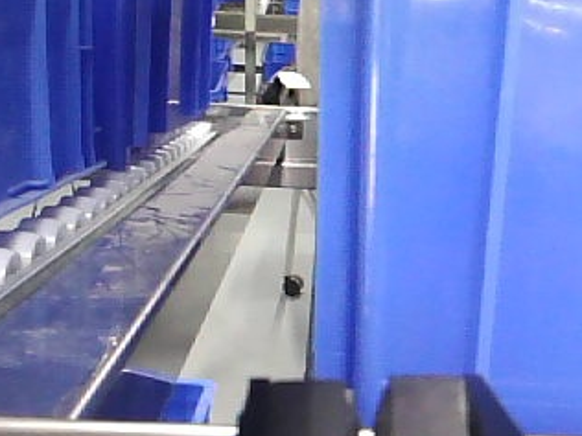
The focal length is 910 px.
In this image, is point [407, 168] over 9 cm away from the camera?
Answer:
yes
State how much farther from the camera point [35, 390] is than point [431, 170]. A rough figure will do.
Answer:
approximately 6 cm
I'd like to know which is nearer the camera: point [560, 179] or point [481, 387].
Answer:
point [481, 387]
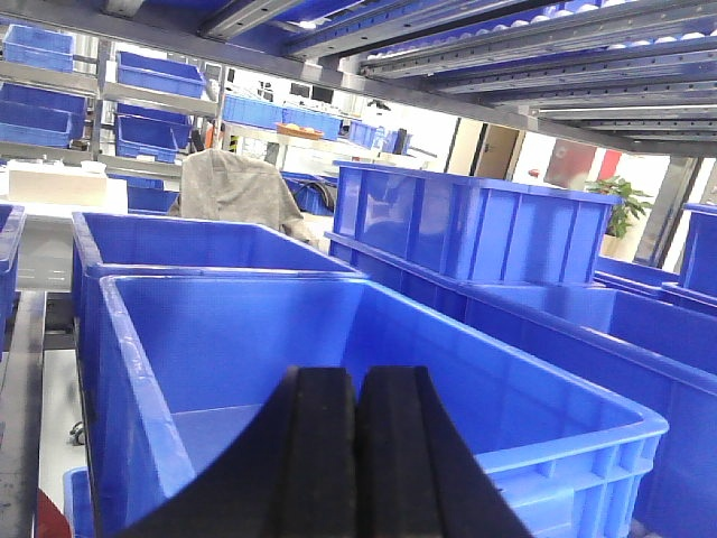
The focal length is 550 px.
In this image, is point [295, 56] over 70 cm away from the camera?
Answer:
yes
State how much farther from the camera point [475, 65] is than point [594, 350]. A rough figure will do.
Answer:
approximately 40 cm
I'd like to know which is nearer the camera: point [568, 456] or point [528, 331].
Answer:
point [568, 456]
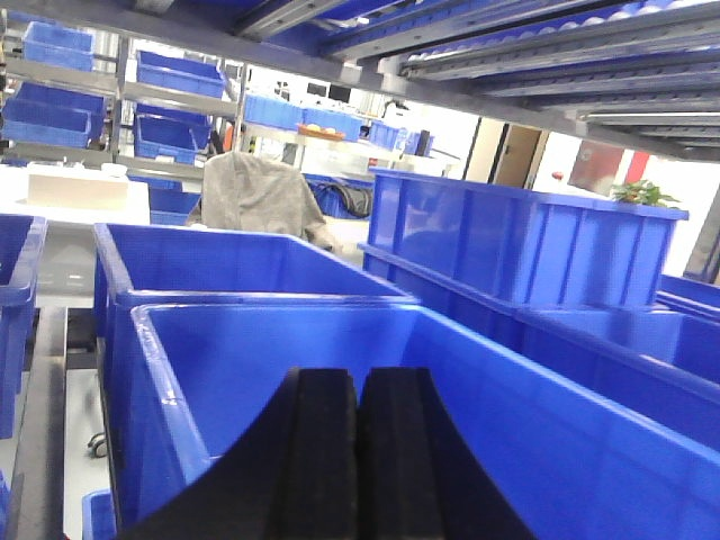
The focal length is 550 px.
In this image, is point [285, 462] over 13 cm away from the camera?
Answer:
no
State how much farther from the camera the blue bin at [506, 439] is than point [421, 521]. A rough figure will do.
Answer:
approximately 44 cm
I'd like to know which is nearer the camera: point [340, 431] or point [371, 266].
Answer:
point [340, 431]
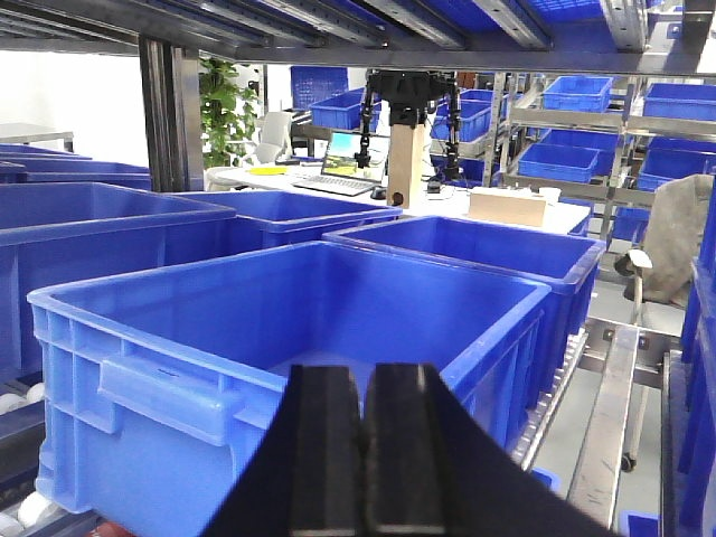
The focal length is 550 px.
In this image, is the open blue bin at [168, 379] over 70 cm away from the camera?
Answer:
no
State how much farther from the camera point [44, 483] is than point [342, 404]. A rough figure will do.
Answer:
approximately 33 cm
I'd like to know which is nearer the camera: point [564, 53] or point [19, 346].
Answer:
point [19, 346]
